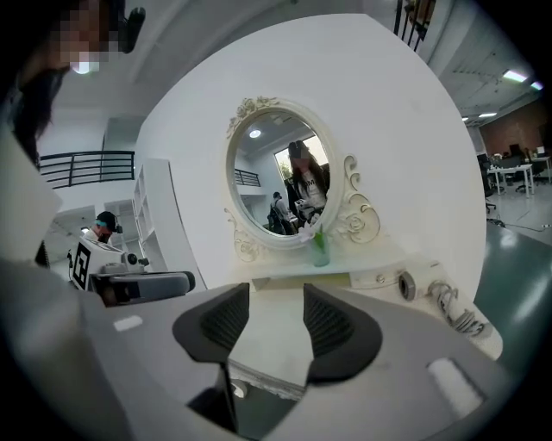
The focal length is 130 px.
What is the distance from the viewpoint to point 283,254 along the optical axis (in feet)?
1.808

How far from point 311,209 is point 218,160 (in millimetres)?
550

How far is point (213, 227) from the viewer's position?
77.0cm

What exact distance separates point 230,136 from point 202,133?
322mm

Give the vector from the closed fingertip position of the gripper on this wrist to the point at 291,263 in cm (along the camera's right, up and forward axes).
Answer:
(6.6, -12.7, 40.0)

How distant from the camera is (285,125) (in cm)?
46.5

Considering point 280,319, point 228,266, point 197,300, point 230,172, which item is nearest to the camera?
point 197,300

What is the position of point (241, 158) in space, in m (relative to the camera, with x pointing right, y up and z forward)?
(-0.173, 0.298, 0.596)

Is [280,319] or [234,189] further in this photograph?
[234,189]

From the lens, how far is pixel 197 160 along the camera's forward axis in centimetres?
73.1

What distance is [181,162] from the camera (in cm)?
84.7

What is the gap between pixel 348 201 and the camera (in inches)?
15.77

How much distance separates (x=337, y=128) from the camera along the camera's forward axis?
0.368 metres

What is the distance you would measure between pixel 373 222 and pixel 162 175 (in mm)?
1482

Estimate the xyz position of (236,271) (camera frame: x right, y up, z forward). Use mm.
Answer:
(-198, -257, 599)

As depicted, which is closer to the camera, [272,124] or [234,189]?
[272,124]

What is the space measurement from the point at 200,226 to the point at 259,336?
2.611ft

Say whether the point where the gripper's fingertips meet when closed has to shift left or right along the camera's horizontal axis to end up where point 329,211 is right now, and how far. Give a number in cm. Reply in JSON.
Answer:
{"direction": "right", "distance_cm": 18.9}

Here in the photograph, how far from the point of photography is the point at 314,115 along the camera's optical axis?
385 mm

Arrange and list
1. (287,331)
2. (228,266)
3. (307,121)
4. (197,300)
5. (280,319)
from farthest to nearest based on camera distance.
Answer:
(228,266) → (307,121) → (280,319) → (287,331) → (197,300)

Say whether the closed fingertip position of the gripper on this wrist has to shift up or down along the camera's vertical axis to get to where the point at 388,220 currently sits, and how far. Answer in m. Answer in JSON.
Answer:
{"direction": "up", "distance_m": 0.051}

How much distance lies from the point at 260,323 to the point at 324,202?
45.9 cm

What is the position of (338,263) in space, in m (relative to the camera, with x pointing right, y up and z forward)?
(0.196, -0.143, 0.382)

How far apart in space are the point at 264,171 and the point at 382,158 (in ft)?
1.520

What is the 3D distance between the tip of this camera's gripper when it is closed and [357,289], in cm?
38.3

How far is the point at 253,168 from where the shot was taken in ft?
1.923
